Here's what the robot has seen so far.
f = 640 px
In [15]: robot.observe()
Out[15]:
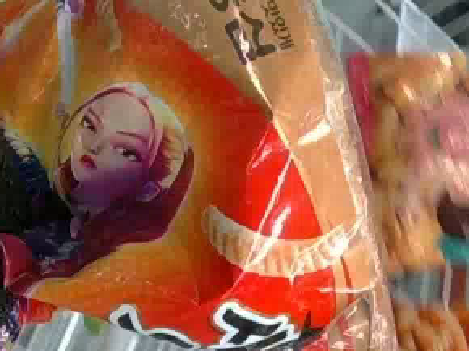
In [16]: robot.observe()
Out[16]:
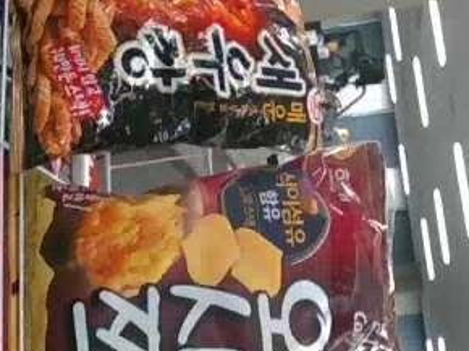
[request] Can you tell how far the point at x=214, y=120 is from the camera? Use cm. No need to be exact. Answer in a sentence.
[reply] Measured from the camera, the point at x=214, y=120 is 42 centimetres away.
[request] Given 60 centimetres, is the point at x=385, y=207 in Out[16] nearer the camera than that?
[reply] Yes.
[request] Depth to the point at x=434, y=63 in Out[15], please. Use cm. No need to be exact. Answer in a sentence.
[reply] The distance between the lens and the point at x=434, y=63 in Out[15] is 41 centimetres.
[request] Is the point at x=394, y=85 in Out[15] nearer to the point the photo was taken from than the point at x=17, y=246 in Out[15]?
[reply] No.
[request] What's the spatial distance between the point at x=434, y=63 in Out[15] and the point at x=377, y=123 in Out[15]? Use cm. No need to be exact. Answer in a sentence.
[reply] A straight line from the point at x=434, y=63 in Out[15] to the point at x=377, y=123 in Out[15] would be 5 centimetres long.
